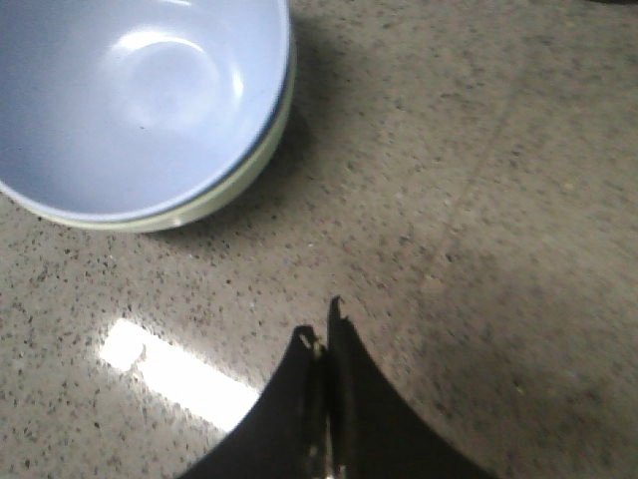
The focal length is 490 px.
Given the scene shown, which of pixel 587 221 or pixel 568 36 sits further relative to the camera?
pixel 568 36

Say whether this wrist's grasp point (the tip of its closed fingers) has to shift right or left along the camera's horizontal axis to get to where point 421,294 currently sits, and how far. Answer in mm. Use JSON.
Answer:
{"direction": "right", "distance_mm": 42}

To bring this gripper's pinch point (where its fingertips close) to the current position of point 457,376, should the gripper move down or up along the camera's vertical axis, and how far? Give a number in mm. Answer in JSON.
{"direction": "down", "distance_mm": 28}

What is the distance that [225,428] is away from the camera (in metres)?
0.204

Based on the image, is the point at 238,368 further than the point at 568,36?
No

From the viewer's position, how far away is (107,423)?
210 mm

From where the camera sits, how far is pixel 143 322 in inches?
8.64

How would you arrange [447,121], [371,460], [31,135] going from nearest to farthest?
[371,460]
[31,135]
[447,121]

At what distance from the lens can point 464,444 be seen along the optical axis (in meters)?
0.193

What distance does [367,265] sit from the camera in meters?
0.216

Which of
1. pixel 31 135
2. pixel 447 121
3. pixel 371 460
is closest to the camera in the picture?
pixel 371 460

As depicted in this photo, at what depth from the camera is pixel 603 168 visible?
217 mm

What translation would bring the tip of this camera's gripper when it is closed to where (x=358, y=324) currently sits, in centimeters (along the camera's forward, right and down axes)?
(9.3, 1.5, 0.9)

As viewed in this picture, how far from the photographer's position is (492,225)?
215 mm

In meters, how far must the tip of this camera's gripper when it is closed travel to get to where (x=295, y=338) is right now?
0.016

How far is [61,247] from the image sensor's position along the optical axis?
0.233 meters

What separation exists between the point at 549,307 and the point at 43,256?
229 mm

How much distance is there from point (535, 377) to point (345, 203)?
10.7cm

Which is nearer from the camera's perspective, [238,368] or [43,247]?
[238,368]

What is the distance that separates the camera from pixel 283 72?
0.573ft

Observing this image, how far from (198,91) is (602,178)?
193mm

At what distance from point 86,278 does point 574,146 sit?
231mm

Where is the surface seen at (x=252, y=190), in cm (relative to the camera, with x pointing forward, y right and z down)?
(23.2, -3.3, -1.8)

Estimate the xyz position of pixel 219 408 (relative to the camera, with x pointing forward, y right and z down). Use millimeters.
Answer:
(206, -43, 75)

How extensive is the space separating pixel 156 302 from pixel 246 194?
0.064m

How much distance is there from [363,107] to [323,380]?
0.169m

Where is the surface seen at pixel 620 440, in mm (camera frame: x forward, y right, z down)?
(188, 114, 81)
